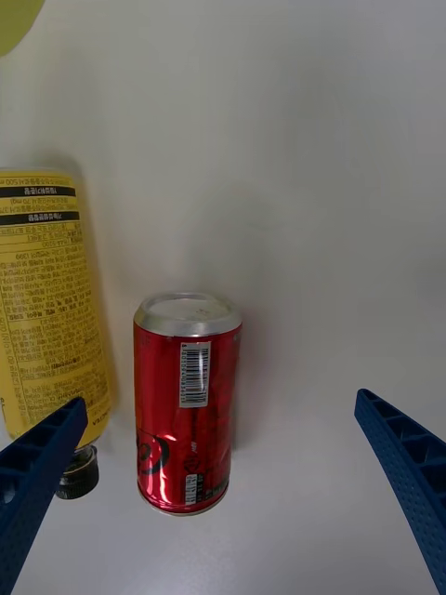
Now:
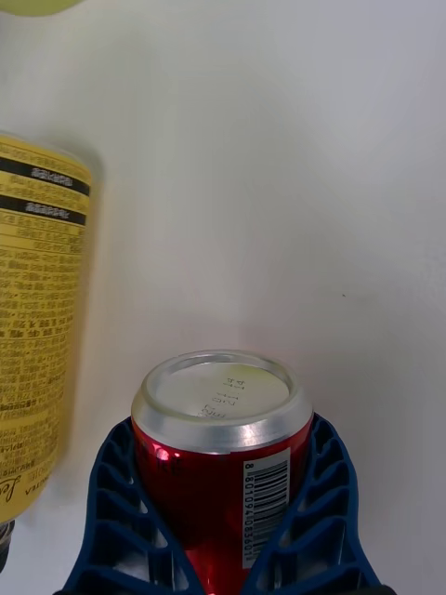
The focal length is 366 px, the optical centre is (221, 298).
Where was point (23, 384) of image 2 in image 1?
[66, 346]
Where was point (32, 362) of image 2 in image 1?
[67, 330]
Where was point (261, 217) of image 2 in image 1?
[204, 175]
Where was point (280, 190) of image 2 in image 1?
[211, 149]
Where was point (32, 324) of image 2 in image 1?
[59, 303]
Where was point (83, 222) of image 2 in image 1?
[76, 217]
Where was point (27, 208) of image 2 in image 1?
[29, 219]
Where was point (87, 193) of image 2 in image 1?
[73, 194]
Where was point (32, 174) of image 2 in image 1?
[24, 193]
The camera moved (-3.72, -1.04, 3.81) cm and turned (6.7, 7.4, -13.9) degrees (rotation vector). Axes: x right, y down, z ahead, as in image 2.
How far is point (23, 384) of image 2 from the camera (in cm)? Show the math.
Match in image 1: (66, 346)
Lens distortion: small
Without the rotation = (66, 346) rotated by (-6.7, -7.4, 13.9) degrees = (-9, 346)
Shift in y = 346 − 384 = -38 px
Pixels from centre = 346 − 298 = 48 px
Depth = (focal length × move down − pixels from centre × move ahead) / shift = (366 × (-1.04) − 48 × 3.81) / (-38) = (-380.64 − 182.88) / (-38) = -563.52 / (-38) = 14.8 cm
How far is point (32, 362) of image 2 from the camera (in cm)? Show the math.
Match in image 1: (67, 330)
Lens distortion: small
Without the rotation = (67, 330) rotated by (-6.7, -7.4, 13.9) degrees = (-3, 330)
Shift in x = -3 − 32 = -35 px
Pixels from centre = -3 − 221 = -224 px
Depth = (focal length × move right − pixels from centre × move ahead) / shift = (366 × (-3.72) − (-224) × 3.81) / (-35) = (-1361.52 − (-853.44)) / (-35) = -508.08 / (-35) = 14.5 cm
